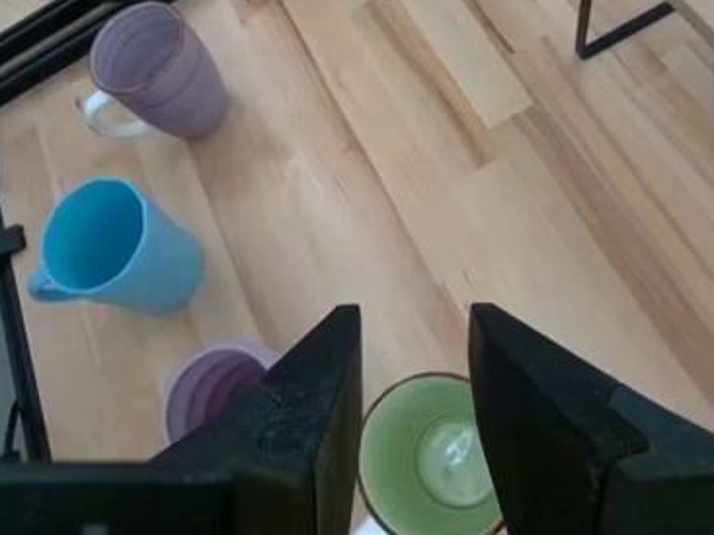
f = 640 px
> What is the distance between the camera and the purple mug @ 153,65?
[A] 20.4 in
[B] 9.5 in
A
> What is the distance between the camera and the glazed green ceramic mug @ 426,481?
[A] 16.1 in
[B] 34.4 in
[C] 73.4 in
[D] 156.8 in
A
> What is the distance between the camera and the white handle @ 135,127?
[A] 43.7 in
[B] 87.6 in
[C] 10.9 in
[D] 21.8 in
D
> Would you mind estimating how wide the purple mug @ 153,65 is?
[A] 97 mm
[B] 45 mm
A
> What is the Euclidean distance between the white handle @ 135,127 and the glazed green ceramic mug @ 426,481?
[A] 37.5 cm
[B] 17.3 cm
A
